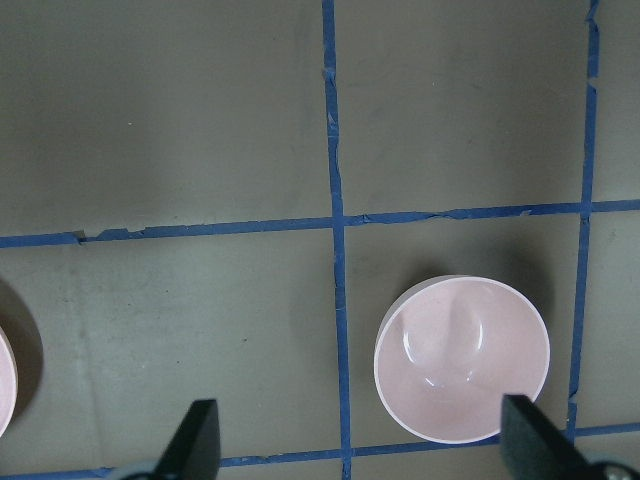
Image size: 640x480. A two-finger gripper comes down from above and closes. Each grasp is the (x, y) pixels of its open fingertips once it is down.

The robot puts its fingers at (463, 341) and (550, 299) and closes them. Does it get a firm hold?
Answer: Yes

